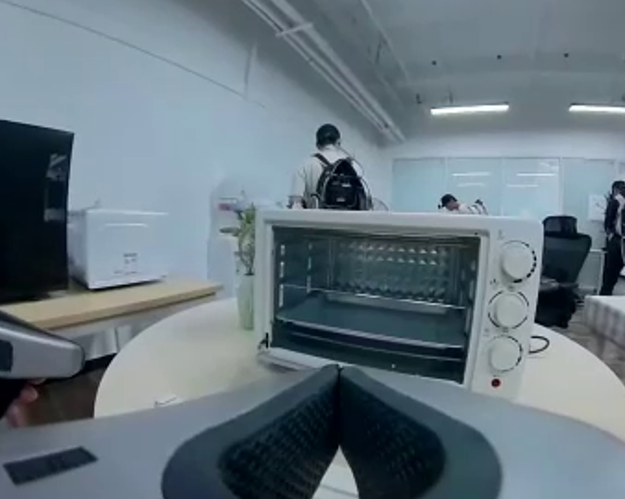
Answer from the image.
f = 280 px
The camera's distance to the spot at pixel (200, 52) comes out to 6.7 feet.
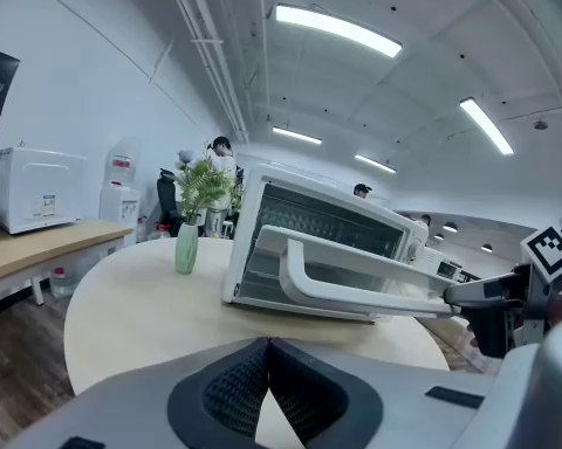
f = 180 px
The camera's distance to the spot at pixel (163, 250) comes out to 1.7 feet.
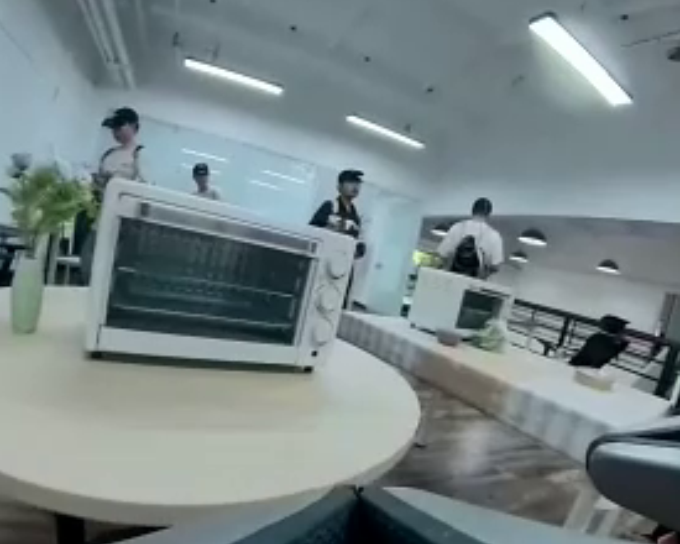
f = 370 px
The camera's distance to the spot at pixel (159, 332) comes out to 1.9 feet.
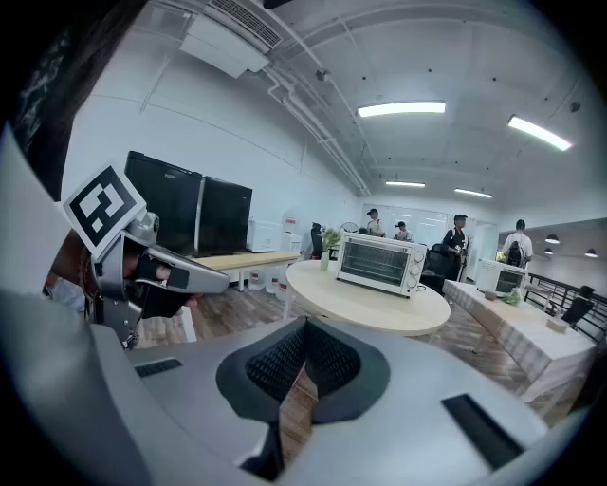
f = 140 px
The camera's distance to the spot at pixel (236, 141) comes out to 5.4 feet.
